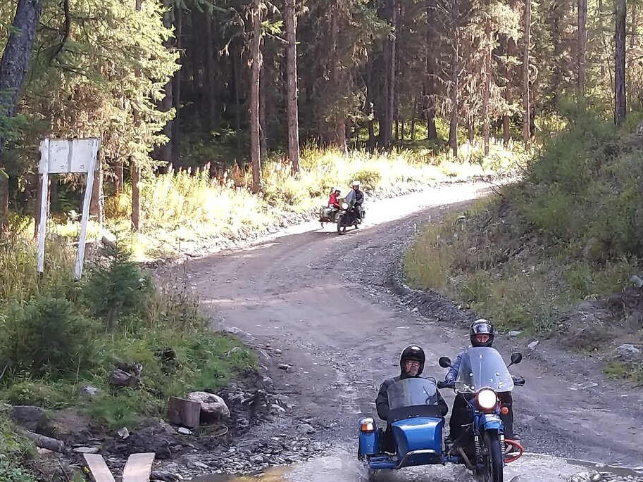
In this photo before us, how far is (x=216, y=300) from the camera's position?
17.7 m

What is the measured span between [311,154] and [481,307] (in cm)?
2195

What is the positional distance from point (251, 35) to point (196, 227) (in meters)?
16.0

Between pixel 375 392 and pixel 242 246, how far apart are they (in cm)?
1341

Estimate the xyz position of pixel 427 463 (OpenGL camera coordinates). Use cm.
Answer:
(101, -212, -803)

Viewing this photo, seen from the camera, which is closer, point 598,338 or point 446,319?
point 598,338

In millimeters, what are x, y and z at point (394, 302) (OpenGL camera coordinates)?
(1579, -1333, -18429)

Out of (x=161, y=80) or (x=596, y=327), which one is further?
(x=161, y=80)

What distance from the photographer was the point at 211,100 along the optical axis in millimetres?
46006

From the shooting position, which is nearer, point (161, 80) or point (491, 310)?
point (491, 310)

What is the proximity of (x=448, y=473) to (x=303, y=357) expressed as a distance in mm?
5475

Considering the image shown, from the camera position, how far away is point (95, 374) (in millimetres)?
10651

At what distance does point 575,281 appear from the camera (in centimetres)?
1619

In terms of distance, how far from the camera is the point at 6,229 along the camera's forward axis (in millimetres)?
17096

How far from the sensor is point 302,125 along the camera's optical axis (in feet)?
154

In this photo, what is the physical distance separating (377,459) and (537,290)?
341 inches

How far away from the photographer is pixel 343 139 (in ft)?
133

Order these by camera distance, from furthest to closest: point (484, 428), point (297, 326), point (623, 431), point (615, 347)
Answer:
point (297, 326) → point (615, 347) → point (623, 431) → point (484, 428)

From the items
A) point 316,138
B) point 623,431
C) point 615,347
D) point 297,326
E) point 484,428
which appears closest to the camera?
point 484,428

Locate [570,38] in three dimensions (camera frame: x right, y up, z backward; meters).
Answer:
(16.25, 13.22, -55.32)

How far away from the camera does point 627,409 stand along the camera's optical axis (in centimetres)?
1099

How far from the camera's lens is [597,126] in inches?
825

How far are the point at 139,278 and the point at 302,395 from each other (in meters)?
2.95
